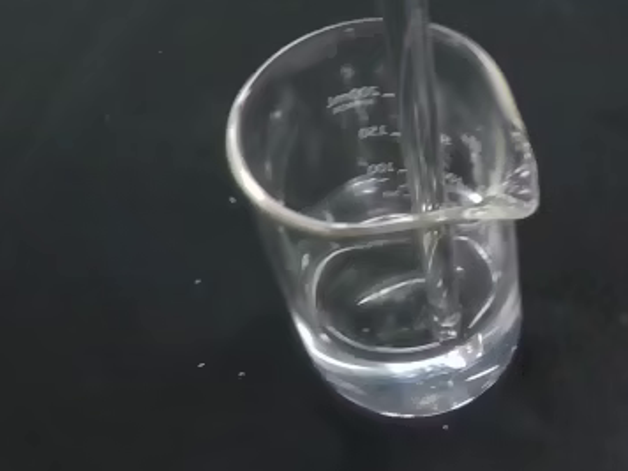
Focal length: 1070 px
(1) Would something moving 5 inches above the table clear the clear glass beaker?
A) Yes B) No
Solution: A
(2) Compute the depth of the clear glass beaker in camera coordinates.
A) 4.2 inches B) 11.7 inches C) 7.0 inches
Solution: B
